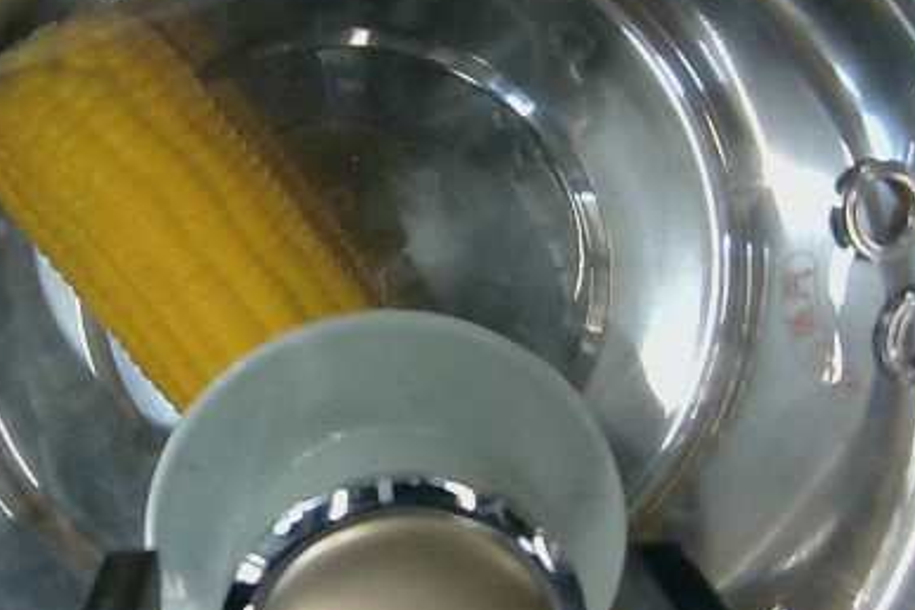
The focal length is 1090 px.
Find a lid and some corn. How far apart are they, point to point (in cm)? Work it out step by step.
Lid: at (620, 95), depth ≈ 25.3 cm
Corn: at (199, 249), depth ≈ 22.2 cm
Difference in the image plane ≈ 10.0 cm
Depth difference = 25.3 - 22.2 = 3.1 cm
Total distance = sqrt(difference in the image plane^2 + depth difference^2) = sqrt(10.0^2 + 3.1^2) = 10.5 cm
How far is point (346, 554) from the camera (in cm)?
12.6
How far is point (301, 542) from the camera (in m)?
0.128
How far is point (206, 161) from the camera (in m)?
0.224
